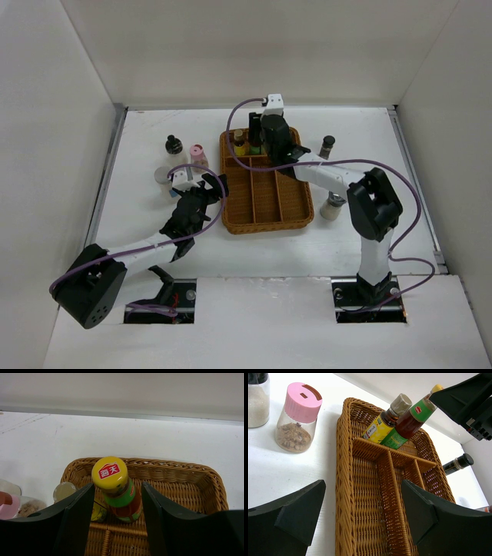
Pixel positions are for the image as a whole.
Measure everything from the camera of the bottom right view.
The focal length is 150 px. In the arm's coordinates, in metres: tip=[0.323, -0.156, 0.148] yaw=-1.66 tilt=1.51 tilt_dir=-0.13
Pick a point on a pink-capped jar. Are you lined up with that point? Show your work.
Pink-capped jar: at (299, 415)
Spot straight below the gripper: (320, 516)
Gap right in the picture ≈ -0.079 m
Gap up in the picture ≈ 0.103 m
Picture right, in the arm's axes = (cos(yaw), sin(yaw)) = (cos(-1.66), sin(-1.66)) = (-0.089, -0.996)
Picture up, in the arm's axes = (-sin(yaw), cos(yaw)) = (0.996, -0.089)
Move = gap right × picture right + gap up × picture up = -0.079 × (-0.089, -0.996) + 0.103 × (0.996, -0.089) = (0.110, 0.070) m
Goal = tip + move = (0.323, -0.156) + (0.110, 0.070) = (0.433, -0.086) m
Length of the move = √(0.110² + 0.070²) = 0.130 m
Lined up (within 0.02 m)? 0.130 ≥ 0.02, so no
